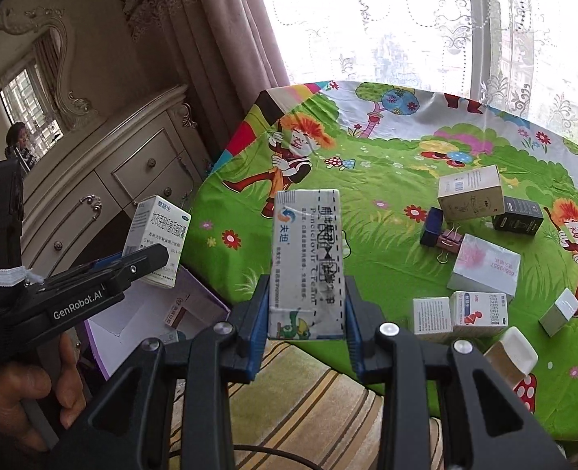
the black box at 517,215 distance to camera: 24.4 cm
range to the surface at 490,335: 19.5 cm
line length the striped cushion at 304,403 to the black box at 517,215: 36.0 cm
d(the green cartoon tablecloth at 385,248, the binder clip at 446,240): 8.6 cm
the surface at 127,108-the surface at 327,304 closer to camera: the surface at 327,304
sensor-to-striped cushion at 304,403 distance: 18.2 cm
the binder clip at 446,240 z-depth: 28.1 cm
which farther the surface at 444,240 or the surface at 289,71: the surface at 289,71
